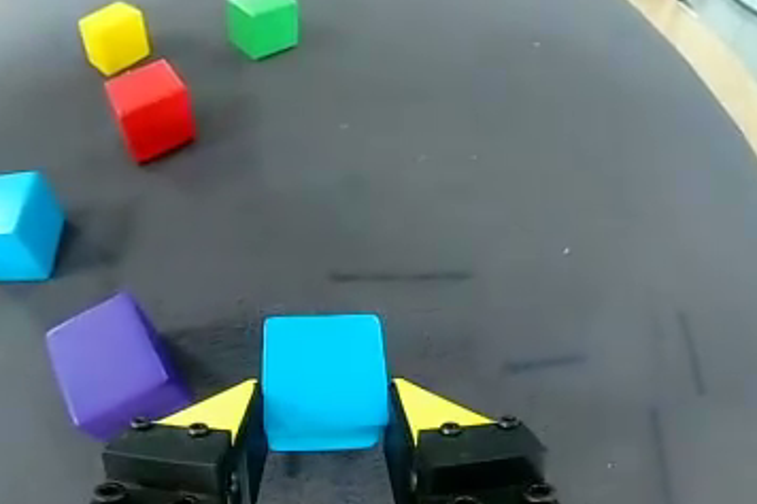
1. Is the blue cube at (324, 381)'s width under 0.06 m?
yes
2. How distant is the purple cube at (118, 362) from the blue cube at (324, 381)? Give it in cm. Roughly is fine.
~5 cm
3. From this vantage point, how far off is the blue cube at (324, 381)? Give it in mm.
~101 mm
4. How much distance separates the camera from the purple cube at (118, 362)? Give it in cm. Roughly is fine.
~10 cm
